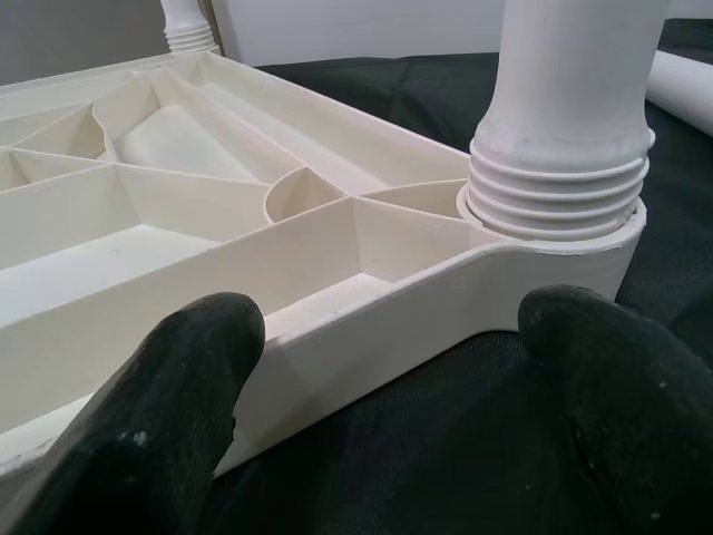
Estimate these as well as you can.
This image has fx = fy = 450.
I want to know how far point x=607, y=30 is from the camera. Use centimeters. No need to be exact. roughly 9 centimeters
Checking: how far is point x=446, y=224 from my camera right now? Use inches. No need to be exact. roughly 5 inches
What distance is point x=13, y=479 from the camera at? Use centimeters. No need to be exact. roughly 8 centimeters
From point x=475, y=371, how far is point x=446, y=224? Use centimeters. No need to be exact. roughly 4 centimeters
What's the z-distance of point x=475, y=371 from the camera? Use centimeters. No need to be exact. roughly 12 centimeters
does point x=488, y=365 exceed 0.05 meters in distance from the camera yes
